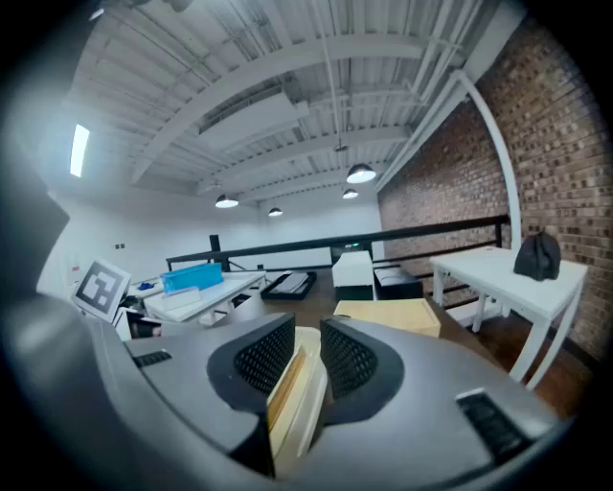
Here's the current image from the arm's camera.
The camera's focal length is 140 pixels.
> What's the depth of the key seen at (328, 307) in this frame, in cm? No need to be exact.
I can't spot any key.
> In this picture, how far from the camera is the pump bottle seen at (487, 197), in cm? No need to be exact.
I don't see a pump bottle.
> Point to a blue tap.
I don't see any blue tap in this image.
> Depth order question: does the point at (279, 303) come after the point at (315, 124) going away from the camera?
no
> Give a pixel on any box, and its distance along the optical axis in cm.
(388, 315), 29 centimetres
